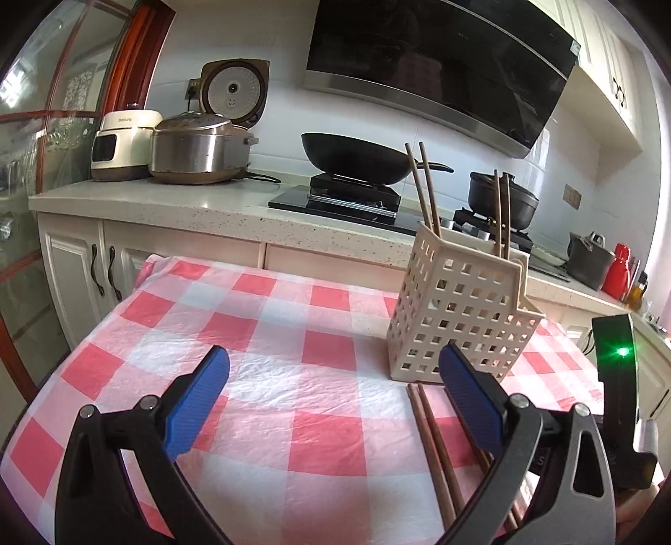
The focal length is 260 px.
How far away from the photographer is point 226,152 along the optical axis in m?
0.587

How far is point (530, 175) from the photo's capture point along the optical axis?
0.892 m

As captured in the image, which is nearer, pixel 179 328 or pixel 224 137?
pixel 179 328

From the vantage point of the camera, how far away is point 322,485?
0.438ft

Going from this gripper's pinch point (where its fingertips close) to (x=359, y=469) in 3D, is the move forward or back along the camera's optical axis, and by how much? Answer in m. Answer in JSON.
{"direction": "forward", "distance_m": 0.019}

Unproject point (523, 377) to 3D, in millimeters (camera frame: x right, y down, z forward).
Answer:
(263, 142, 270)

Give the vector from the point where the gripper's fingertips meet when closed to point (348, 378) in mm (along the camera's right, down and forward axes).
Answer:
(14, 66, 109)

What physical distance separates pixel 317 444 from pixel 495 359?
196 mm

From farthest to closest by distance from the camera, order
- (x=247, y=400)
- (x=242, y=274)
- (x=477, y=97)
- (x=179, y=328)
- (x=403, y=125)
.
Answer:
1. (x=403, y=125)
2. (x=477, y=97)
3. (x=242, y=274)
4. (x=179, y=328)
5. (x=247, y=400)

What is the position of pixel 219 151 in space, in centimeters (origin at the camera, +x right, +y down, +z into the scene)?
(-29.5, -32.0, 56.1)

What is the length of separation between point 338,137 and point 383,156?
0.351 ft

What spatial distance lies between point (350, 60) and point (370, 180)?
1.510ft

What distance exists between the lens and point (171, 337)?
0.748ft

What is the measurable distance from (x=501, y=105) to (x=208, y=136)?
961 mm

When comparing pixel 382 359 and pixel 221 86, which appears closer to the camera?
pixel 382 359

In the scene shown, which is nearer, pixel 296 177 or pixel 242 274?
pixel 242 274

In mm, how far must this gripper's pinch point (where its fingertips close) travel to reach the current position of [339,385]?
120

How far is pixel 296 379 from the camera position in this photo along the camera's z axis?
0.226m

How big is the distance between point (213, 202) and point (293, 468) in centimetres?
41.6

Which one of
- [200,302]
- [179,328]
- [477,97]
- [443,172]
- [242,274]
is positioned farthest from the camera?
[443,172]

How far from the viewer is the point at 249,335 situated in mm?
266

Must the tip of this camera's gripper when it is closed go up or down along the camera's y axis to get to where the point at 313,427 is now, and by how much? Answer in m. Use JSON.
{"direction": "down", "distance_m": 0.086}

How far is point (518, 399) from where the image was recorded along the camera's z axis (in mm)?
63

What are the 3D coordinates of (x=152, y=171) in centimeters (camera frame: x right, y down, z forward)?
(-47.5, -27.4, 51.4)

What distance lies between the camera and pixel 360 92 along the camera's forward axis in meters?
0.713

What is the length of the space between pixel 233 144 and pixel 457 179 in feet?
2.751

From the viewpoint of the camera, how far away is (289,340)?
10.91 inches
